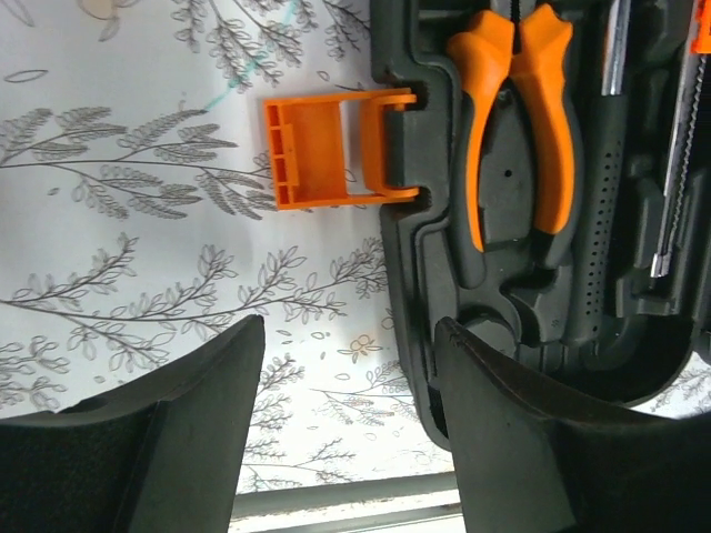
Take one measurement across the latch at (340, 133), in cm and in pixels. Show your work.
True span ≈ 3.6 cm
Edges: (338, 93), (346, 204)
Span in the image = √((346 − 338)² + (204 − 93)²) = 111 px
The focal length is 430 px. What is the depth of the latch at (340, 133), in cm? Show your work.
Distance = focal length × true span ÷ span in the image = 430 × 3.6 ÷ 111 = 13.9 cm
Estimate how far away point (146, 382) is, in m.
0.09
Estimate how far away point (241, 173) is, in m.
0.15
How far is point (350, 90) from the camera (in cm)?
15.1
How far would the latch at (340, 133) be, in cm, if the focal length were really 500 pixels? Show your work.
Distance = focal length × true span ÷ span in the image = 500 × 3.6 ÷ 111 = 16.2 cm
